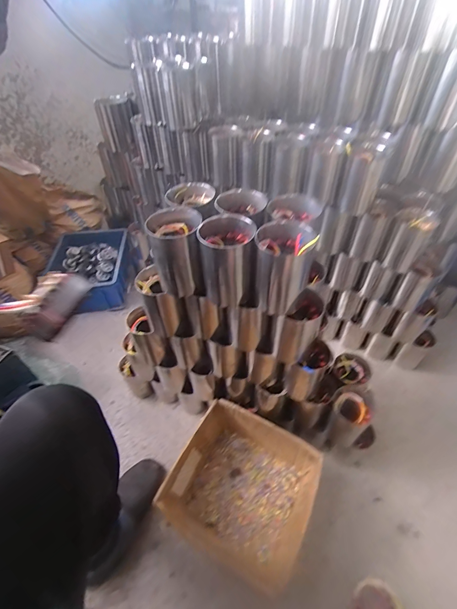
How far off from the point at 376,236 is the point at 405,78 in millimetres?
407

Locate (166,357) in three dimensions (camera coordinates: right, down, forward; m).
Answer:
(-0.152, 0.130, 0.756)

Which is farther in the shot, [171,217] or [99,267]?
[99,267]

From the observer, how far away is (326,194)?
761mm

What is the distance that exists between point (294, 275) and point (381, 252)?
442mm

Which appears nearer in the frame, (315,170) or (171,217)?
(171,217)

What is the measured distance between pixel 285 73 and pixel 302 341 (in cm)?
80.6

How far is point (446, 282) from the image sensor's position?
1.076 m

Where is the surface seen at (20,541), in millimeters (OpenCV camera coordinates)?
(-280, 320, 413)

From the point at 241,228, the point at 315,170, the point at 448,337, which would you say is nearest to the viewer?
the point at 241,228

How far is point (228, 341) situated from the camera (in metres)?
0.647

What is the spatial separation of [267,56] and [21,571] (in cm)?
124.2

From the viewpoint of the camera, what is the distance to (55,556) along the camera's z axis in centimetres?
43.6

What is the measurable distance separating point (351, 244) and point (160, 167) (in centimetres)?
62.5

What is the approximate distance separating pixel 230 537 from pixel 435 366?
2.990ft

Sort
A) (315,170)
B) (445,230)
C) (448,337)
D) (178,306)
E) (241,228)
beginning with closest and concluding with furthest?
(241,228)
(178,306)
(315,170)
(445,230)
(448,337)

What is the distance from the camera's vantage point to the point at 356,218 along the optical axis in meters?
0.765

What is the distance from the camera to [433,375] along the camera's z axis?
3.656 ft

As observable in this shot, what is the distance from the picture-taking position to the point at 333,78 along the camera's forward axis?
0.844 meters

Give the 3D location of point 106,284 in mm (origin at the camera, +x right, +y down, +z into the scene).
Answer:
(-454, -75, 1135)

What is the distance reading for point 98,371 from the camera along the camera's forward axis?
102.8 centimetres

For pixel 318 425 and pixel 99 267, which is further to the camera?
pixel 99 267

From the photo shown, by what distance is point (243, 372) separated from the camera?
719mm
